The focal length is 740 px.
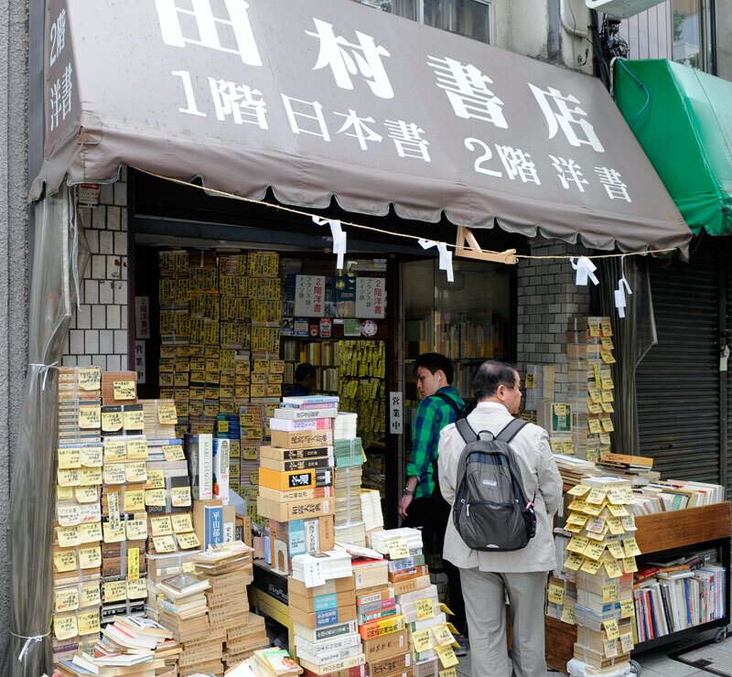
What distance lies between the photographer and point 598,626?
5.27 metres

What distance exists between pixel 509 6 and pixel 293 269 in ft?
12.0

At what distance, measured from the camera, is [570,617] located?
5.50 meters

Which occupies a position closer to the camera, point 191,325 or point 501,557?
point 501,557

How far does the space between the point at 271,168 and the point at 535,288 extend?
14.5ft

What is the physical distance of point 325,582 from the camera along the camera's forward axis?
4.50 meters

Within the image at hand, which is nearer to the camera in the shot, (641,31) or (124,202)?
(124,202)

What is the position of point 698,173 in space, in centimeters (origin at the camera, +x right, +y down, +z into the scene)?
(317, -157, 706)

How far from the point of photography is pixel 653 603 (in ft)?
19.4

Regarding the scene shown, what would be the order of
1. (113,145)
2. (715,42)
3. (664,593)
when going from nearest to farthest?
1. (113,145)
2. (664,593)
3. (715,42)

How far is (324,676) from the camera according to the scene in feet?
14.6

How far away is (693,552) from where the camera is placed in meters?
6.22

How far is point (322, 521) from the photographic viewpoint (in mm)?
4840

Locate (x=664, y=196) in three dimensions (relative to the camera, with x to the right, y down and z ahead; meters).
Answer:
(2.88, -1.37, 7.16)

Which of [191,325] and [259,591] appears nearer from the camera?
[259,591]

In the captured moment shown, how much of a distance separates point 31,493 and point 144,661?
1175 mm

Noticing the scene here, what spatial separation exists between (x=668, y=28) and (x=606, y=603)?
6963 millimetres

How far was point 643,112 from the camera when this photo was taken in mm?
7660

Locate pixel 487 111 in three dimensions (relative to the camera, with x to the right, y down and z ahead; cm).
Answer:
(103, -194, 632)

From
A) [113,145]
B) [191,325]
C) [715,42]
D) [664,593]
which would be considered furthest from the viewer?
[715,42]

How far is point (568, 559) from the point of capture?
5.45 metres

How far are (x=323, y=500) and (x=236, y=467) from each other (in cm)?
294

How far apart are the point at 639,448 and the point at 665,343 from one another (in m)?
1.42
